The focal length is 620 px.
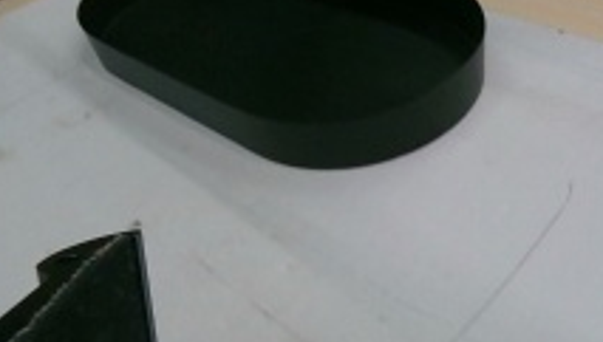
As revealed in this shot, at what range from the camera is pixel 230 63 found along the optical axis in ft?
1.317

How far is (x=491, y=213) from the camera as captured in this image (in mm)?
266

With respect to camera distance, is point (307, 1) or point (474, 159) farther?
point (307, 1)

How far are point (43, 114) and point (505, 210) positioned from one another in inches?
11.53

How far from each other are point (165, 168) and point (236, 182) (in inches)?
1.76

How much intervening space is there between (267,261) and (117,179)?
0.112 metres

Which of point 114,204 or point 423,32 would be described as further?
point 423,32

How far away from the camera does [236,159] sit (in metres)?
0.332

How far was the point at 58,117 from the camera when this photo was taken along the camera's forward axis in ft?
1.321

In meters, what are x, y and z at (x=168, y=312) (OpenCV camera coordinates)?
(-0.056, 0.061, 0.266)

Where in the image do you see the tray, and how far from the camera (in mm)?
[284, 46], 402 mm

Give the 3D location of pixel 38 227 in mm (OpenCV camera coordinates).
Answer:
(-132, 30, 329)

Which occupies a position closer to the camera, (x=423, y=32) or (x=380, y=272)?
(x=380, y=272)

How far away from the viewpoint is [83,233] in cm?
31.7

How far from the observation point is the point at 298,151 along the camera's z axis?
0.307 metres

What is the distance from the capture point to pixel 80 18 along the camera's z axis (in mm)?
433

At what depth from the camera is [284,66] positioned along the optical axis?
1.268 feet

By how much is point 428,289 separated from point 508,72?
0.505 feet
